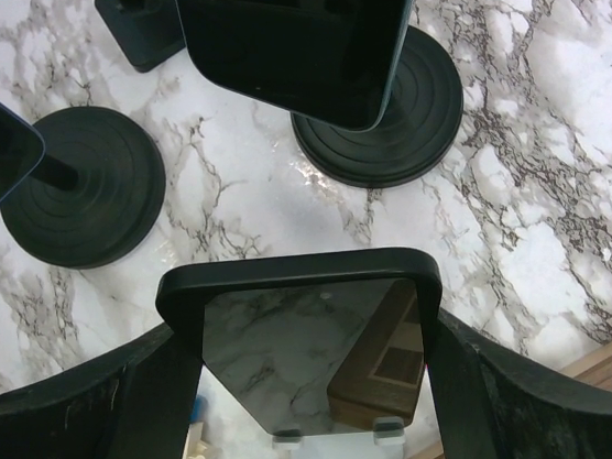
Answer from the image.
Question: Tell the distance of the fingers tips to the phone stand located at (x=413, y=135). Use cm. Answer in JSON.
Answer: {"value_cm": 16.4}

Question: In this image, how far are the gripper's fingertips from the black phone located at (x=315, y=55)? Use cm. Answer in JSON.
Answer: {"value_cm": 8.3}

